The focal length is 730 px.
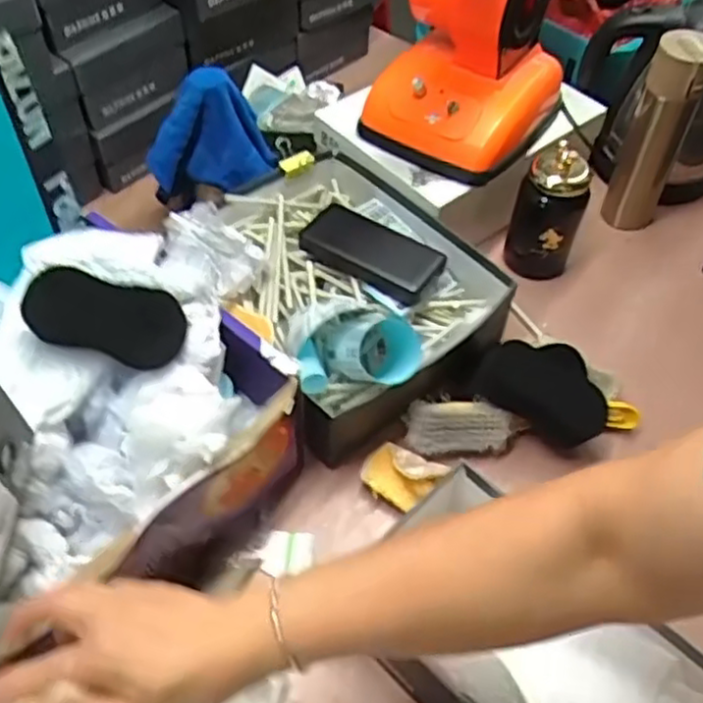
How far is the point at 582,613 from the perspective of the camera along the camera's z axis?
38.6 centimetres

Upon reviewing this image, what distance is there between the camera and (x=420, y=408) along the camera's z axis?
714 millimetres

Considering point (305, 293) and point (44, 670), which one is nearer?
point (44, 670)

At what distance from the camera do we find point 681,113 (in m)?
0.83

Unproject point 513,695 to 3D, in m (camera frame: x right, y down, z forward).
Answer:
(0.114, 0.241, 0.514)

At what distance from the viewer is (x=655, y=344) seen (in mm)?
889

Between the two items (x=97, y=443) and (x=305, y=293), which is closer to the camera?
(x=97, y=443)

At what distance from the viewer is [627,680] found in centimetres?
60.0

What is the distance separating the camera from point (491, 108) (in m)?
0.83

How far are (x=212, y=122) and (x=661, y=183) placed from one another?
0.56 meters

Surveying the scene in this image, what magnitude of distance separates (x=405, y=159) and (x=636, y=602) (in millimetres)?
581

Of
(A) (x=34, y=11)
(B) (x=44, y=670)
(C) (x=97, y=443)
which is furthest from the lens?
(A) (x=34, y=11)

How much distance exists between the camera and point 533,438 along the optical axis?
735 mm

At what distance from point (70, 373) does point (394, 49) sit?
2.833 feet

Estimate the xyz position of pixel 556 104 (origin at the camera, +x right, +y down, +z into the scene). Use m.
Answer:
(0.252, -0.303, 0.900)

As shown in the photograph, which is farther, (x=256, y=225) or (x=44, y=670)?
(x=256, y=225)

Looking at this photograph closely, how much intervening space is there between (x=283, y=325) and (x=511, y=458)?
0.28m

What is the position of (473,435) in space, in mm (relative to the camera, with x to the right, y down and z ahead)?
(119, 81, 710)

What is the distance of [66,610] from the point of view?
16.57 inches

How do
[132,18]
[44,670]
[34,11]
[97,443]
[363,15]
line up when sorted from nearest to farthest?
[44,670]
[97,443]
[34,11]
[132,18]
[363,15]

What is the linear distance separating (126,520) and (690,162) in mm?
800

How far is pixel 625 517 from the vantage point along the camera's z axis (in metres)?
0.37

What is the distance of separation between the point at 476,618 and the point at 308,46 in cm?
91.8
